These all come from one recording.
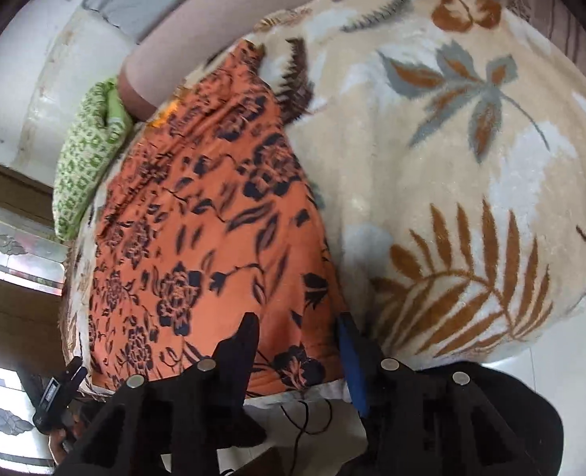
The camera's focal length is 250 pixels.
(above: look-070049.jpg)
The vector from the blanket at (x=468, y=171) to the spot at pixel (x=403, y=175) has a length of 4.3 cm.
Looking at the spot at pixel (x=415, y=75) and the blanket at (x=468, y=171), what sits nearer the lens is the blanket at (x=468, y=171).
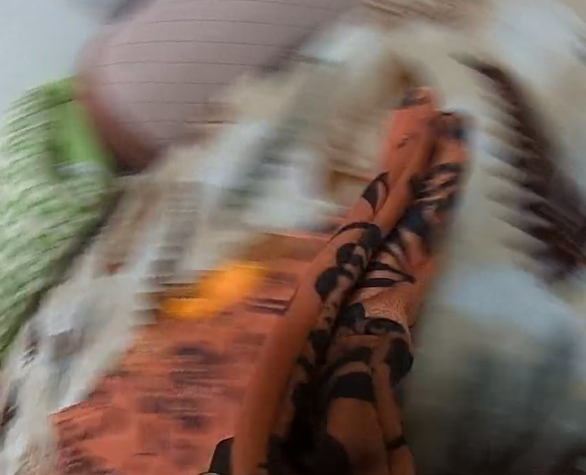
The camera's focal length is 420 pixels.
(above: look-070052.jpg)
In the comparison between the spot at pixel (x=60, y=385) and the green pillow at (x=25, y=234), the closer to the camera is the spot at pixel (x=60, y=385).
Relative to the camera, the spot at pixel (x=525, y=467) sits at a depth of 14.2 cm.
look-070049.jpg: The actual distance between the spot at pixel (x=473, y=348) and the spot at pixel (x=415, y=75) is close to 20.1 cm.
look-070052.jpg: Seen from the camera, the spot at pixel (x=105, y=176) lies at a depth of 59.6 cm.
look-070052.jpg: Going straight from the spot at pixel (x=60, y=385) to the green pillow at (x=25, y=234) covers 25.7 cm.
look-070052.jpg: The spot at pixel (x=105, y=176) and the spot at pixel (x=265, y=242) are 38.4 cm apart.
